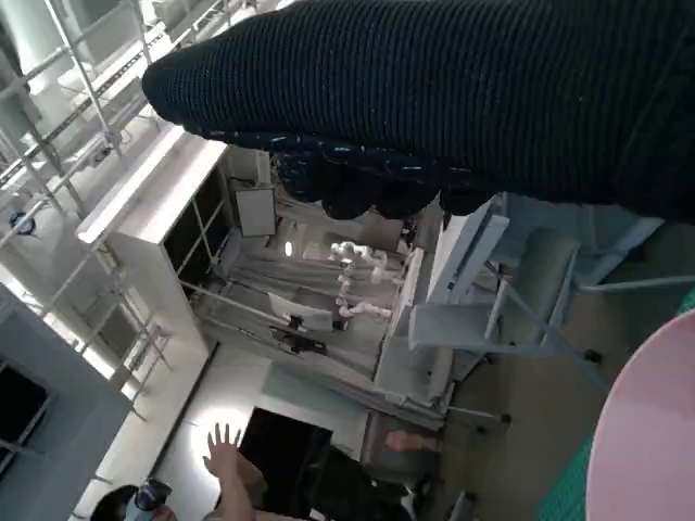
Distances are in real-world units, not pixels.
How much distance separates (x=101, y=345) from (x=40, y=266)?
3.515 ft

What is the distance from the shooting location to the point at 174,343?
470.3 cm

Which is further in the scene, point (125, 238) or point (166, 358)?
point (166, 358)

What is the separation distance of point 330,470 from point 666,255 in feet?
7.016

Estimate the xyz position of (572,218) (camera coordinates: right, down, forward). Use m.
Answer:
(0.969, -0.172, 1.863)

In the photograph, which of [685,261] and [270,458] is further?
[270,458]

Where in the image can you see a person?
(226, 454)

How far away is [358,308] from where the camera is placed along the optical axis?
15.037 ft

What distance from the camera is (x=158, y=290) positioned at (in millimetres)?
3810

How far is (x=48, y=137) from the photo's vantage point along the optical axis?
2.615 meters

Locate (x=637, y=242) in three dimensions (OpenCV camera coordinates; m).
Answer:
(1.179, -0.066, 1.757)

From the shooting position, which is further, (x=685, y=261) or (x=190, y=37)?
(x=190, y=37)

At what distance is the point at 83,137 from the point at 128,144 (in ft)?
1.173

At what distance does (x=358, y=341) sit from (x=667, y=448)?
4392mm

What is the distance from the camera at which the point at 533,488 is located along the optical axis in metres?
2.178

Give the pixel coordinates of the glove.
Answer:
(434, 98)

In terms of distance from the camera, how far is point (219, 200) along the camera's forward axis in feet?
16.115

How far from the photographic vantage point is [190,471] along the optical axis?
413.9 cm

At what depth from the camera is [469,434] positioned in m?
3.402
